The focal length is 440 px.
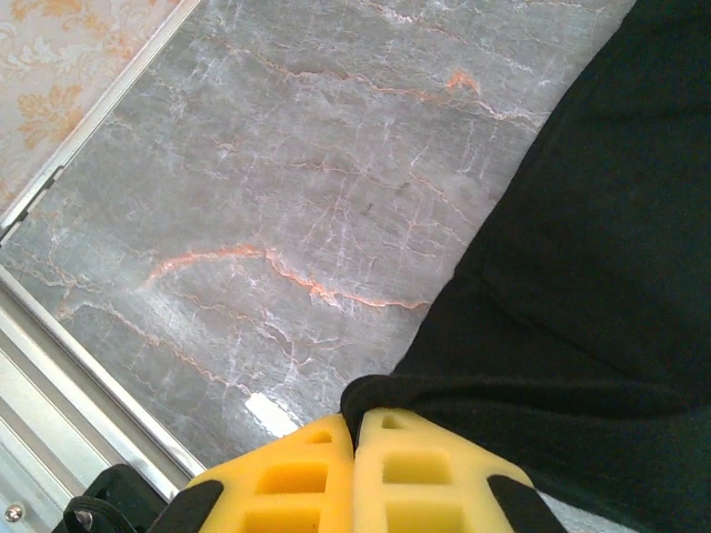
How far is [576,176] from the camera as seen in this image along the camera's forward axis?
23.4 cm

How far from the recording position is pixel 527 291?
0.758ft

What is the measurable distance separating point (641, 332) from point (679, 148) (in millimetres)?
101

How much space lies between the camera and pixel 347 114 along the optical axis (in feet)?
0.86

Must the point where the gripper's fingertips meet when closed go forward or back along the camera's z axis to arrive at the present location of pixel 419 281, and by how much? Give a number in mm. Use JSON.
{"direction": "forward", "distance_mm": 153}

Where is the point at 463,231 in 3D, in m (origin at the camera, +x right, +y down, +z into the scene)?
(0.064, -0.020, 0.246)

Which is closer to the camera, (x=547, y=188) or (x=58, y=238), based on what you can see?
(x=547, y=188)

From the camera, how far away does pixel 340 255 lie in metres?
0.25

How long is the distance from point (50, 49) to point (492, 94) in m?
0.28

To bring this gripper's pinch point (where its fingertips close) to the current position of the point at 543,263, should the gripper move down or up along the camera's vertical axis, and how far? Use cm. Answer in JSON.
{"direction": "up", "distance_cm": 3.7}

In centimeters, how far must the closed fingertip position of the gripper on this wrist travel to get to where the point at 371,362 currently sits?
15.3

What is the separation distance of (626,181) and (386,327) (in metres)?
0.15

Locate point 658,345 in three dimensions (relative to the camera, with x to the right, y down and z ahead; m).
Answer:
(0.153, 0.039, 0.214)

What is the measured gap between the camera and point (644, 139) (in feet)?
0.76

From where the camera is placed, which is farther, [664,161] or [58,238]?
[58,238]

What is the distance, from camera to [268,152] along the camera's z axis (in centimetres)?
26.7

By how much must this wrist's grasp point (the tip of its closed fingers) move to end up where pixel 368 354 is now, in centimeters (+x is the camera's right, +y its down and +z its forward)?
(0.9, 1.4, 15.2)

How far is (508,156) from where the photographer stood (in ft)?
0.81

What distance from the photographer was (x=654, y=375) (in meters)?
0.21

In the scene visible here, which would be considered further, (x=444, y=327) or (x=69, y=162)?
(x=69, y=162)

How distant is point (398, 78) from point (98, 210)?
20.6 cm

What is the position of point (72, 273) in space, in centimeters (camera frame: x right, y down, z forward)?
(-17.7, 0.4, 27.6)

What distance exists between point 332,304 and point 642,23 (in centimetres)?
23.2

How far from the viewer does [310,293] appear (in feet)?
0.83

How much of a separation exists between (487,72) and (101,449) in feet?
1.05
